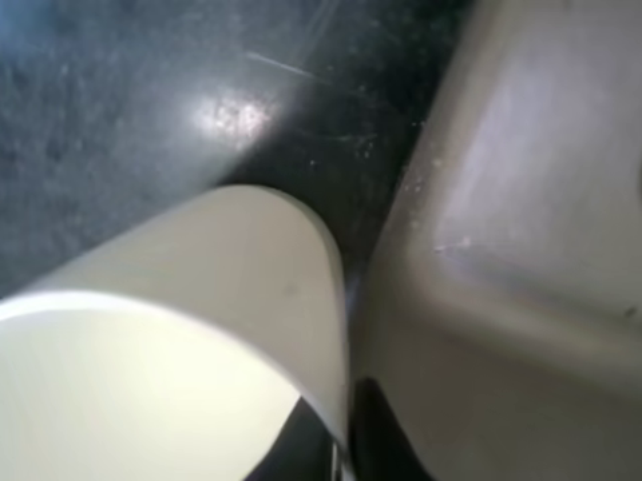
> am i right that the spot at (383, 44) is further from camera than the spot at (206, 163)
no
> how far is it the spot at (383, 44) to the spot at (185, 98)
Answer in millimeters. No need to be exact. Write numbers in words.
sixty-four millimetres
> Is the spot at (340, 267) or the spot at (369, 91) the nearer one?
the spot at (369, 91)
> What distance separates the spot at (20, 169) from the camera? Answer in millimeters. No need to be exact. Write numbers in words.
one hundred sixty-eight millimetres
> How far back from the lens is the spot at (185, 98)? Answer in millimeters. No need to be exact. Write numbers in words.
one hundred forty-one millimetres
